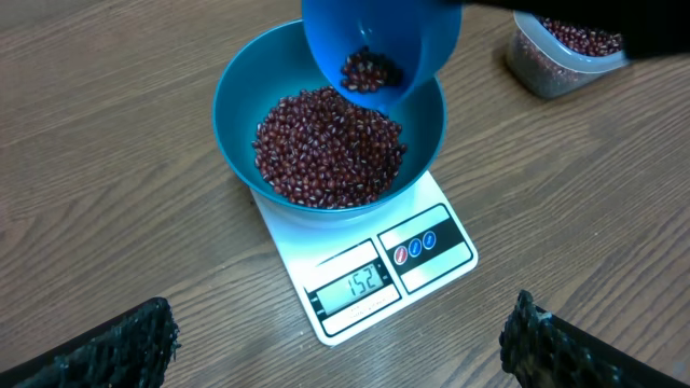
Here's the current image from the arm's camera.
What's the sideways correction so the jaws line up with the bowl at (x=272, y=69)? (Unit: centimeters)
left 6.2
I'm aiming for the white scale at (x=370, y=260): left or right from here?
right
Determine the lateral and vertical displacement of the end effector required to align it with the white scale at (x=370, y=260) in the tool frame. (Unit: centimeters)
right 2.0 and down 10.4
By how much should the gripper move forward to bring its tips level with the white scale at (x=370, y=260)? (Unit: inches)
6.5
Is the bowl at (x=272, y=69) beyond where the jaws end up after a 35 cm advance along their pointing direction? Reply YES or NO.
NO.
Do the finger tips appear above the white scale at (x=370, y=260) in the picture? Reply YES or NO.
NO.
